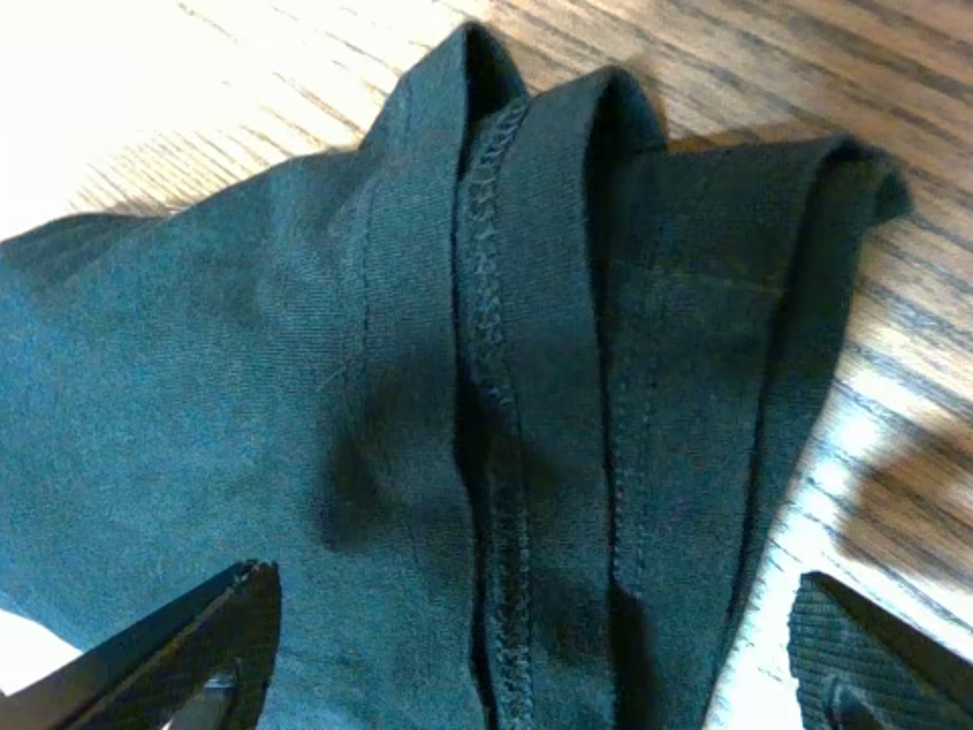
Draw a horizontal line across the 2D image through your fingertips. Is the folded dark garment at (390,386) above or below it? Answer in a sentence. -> The folded dark garment at (390,386) appears above the fingertips in the 2D image.
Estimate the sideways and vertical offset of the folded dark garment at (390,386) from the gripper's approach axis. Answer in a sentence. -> Go 2.3 cm to the left and 2.1 cm up.
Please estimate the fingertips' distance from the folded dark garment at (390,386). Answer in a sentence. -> The gap is 4.1 cm.
